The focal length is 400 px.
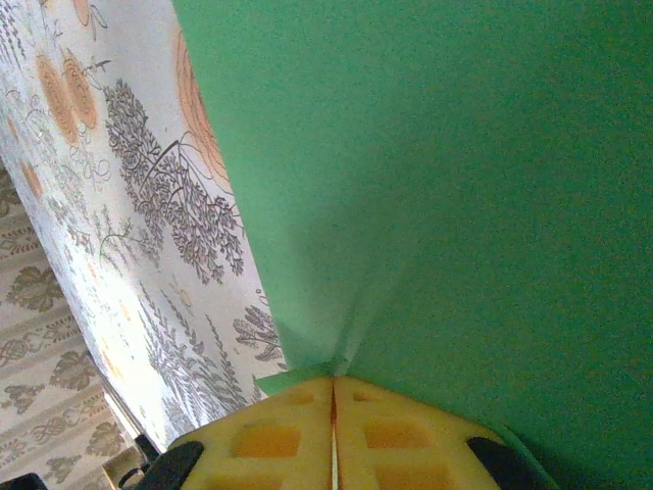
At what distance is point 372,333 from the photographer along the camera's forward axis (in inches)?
3.04

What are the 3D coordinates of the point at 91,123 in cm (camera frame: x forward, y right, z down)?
(15.8, -9.6, -4.9)

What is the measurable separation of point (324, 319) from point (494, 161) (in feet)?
0.170

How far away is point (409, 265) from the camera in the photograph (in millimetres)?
64

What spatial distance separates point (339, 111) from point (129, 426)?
2.031 ft

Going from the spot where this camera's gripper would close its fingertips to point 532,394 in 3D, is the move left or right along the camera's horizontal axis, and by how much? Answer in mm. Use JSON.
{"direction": "right", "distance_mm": 28}

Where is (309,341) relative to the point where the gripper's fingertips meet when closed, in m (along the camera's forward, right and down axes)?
(0.002, -0.006, -0.012)

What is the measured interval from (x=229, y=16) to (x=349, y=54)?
1.20 inches

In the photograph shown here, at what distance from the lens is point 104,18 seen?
11.3cm

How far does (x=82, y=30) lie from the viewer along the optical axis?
0.422 ft

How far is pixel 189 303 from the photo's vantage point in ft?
0.502

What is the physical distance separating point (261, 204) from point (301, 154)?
0.066 feet

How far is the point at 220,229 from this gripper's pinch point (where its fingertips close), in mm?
53

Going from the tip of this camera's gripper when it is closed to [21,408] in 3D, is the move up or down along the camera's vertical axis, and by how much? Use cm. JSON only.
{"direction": "down", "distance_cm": 19.8}

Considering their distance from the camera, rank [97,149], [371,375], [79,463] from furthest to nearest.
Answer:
[79,463] → [97,149] → [371,375]

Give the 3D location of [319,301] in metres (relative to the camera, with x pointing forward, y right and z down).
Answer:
(0.086, -0.002, 0.012)

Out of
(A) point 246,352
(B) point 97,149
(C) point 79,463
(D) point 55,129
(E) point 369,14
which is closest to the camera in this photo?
(E) point 369,14

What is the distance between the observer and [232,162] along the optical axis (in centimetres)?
9.1

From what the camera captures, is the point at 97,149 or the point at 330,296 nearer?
the point at 330,296

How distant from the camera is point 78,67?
145mm

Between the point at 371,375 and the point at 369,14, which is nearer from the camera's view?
the point at 369,14

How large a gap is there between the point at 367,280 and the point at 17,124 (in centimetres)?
33.0

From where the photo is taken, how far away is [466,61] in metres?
0.046

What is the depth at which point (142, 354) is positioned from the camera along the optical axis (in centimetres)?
26.7

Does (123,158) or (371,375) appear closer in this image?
(371,375)

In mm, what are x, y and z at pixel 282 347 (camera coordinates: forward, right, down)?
(108, -13, 28)

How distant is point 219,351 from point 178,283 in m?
0.031
